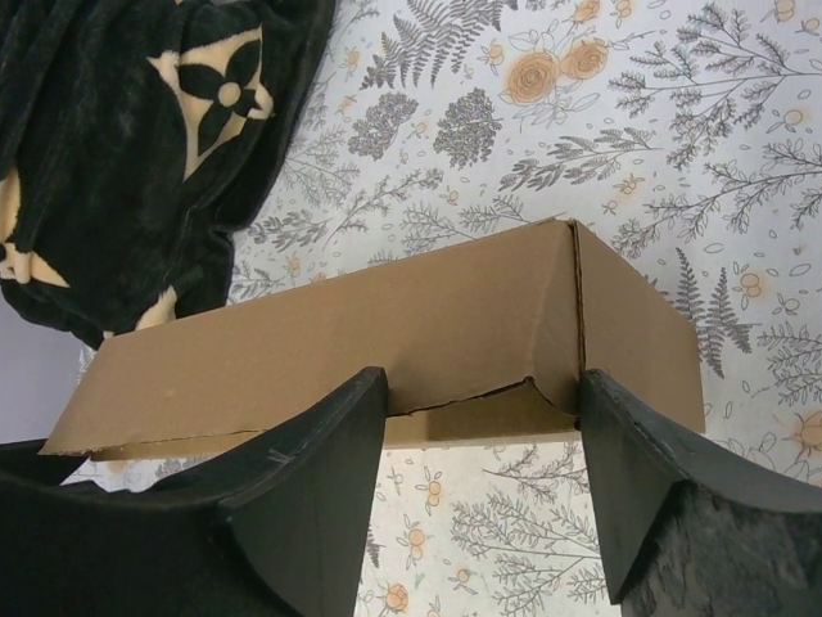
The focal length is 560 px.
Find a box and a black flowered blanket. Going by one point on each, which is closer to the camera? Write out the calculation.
Box: pixel (486, 318), depth ≈ 15.1 cm
Black flowered blanket: pixel (122, 102), depth ≈ 45.6 cm
Depths: 15.1 < 45.6
Answer: box
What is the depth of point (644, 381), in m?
0.20
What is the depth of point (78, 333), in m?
0.58
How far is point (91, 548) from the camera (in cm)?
4.4
